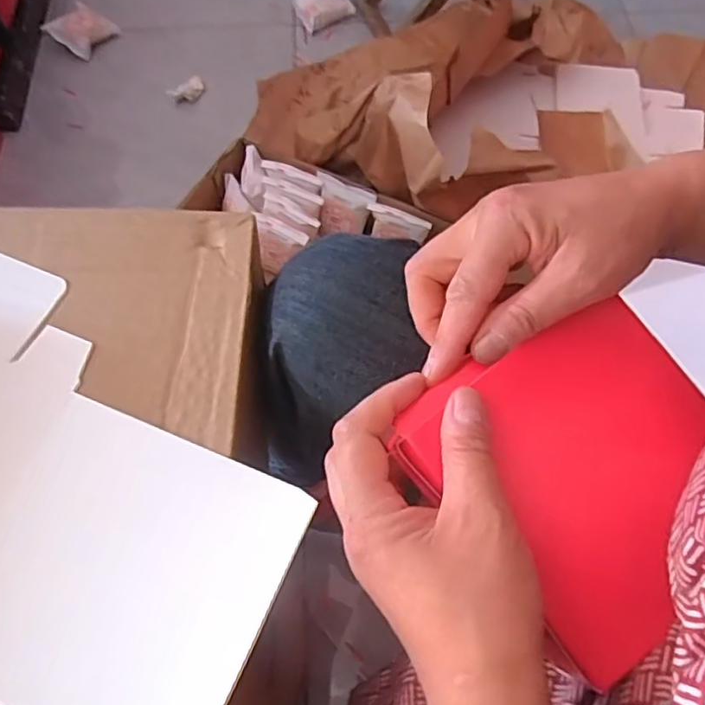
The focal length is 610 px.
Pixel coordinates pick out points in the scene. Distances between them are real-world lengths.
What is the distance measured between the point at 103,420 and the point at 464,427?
0.18m

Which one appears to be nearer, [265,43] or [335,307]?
[335,307]

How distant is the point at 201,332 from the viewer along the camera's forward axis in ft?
1.09

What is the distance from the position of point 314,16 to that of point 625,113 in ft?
1.83

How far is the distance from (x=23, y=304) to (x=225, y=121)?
75.7cm

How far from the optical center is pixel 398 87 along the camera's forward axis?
2.395ft

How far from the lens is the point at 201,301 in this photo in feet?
1.12

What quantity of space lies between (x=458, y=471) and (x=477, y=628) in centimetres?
5.5

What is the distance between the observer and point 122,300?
0.34m

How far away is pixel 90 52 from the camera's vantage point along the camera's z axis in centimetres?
104.1

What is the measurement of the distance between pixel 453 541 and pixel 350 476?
1.81 inches

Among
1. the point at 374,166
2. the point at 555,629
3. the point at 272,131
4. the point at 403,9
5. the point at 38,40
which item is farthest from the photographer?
the point at 403,9

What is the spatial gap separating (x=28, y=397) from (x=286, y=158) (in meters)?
0.59

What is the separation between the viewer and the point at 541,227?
0.26 metres

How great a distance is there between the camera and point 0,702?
25.4 centimetres

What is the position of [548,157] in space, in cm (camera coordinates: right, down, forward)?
(24.2, -24.0, 73.9)

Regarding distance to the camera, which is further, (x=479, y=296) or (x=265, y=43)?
(x=265, y=43)

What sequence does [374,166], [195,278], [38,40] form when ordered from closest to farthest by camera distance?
1. [195,278]
2. [374,166]
3. [38,40]

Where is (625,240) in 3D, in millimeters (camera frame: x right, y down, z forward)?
(115, -47, 252)

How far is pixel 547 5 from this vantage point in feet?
3.05

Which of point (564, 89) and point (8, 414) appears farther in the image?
point (564, 89)

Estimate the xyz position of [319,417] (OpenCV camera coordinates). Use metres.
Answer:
(-0.018, 0.035, 0.329)

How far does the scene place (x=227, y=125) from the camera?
1.00 meters
